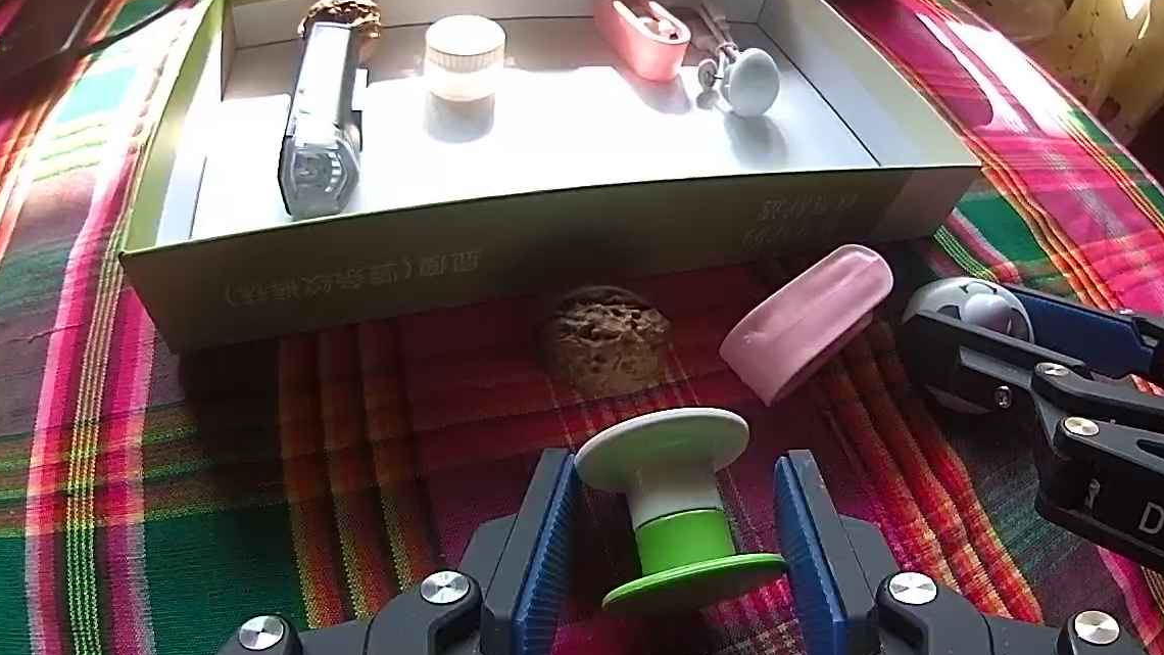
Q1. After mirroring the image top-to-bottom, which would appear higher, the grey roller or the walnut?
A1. the walnut

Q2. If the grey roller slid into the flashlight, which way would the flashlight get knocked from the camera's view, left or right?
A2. left

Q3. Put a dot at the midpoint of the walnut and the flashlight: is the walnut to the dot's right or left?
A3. right

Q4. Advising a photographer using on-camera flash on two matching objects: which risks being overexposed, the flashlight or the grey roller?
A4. the flashlight

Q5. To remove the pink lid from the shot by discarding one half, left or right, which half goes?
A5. right

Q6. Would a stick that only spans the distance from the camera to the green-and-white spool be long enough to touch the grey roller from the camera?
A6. no

